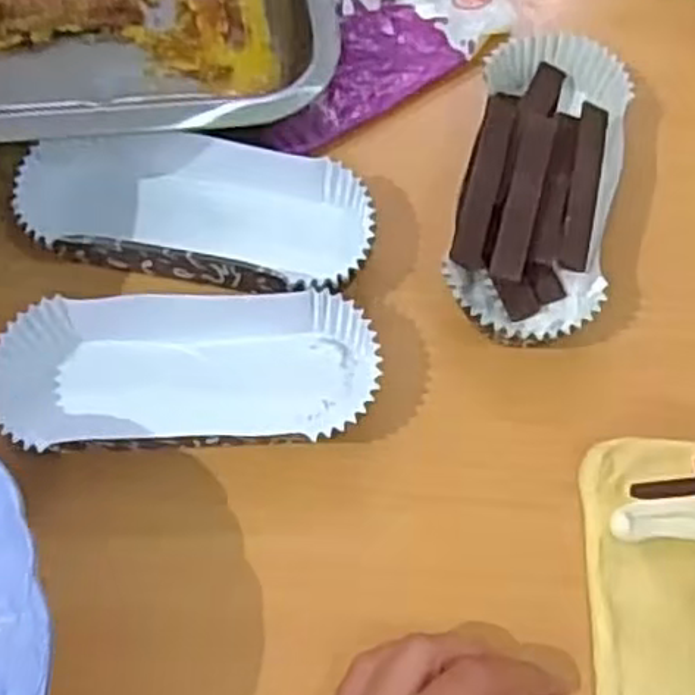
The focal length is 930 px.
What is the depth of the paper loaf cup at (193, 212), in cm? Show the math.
Edge pixels: (14, 176), (373, 244)
Real size ≈ 15.6 cm
Size in pixels = sqrt((373 - 14)^2 + (244 - 176)^2) = 365 px
Depth = focal length * real size / size in pixels = 930 * 15.6 / 365 = 39.7 cm
